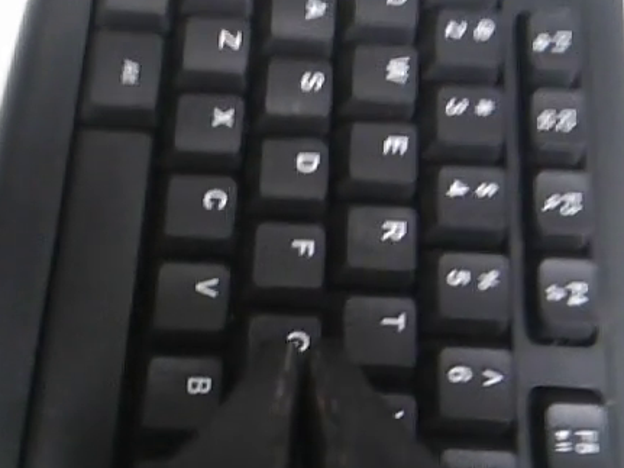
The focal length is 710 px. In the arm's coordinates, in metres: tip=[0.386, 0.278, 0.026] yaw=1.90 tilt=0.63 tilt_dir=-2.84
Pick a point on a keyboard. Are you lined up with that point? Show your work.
Keyboard: pixel (301, 126)
Spot straight below the gripper: (296, 427)
Offset right in the image ≈ 0.000 m
Offset up in the image ≈ 0.065 m
Image right, in the arm's axes = (cos(yaw), sin(yaw)) = (cos(1.90), sin(1.90)) = (-0.323, 0.946)
Image up, in the arm's axes = (-sin(yaw), cos(yaw)) = (-0.946, -0.323)
Move = offset right × image right + offset up × image up = 0.000 × (-0.323, 0.946) + 0.065 × (-0.946, -0.323) = (-0.061, -0.021) m
Target = tip + move = (0.386, 0.278) + (-0.061, -0.021) = (0.325, 0.257) m
Distance to move = √((-0.061)² + (-0.021)²) = 0.065 m
Lined up (within 0.02 m)? 0.065 ≥ 0.02, so no
